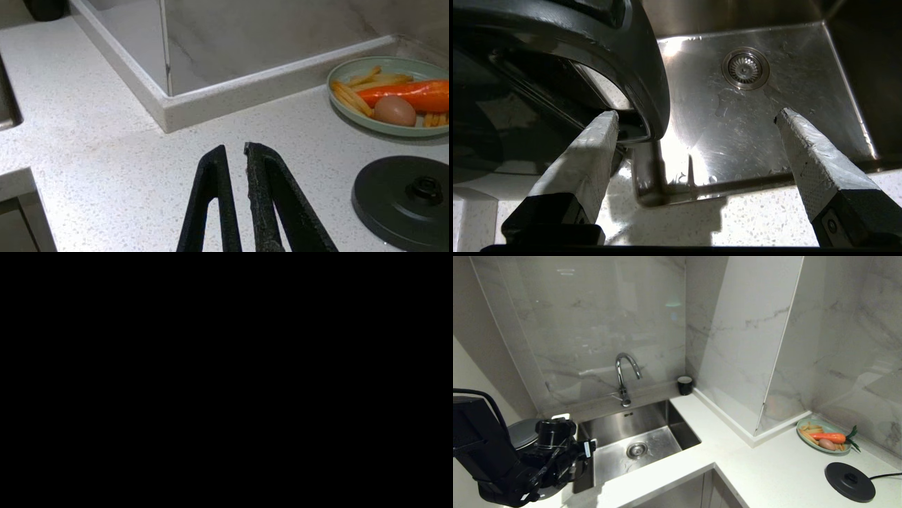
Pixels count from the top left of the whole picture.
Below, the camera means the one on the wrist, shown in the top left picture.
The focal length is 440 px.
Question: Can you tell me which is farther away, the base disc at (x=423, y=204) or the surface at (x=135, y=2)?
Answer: the surface at (x=135, y=2)

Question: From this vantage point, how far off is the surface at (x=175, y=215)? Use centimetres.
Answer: 45.7 cm

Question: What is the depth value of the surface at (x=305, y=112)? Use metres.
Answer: 0.617 m

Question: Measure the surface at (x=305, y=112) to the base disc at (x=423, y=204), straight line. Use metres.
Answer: 0.217 m

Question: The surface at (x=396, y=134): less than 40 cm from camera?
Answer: nope

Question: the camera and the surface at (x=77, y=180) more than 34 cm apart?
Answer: yep

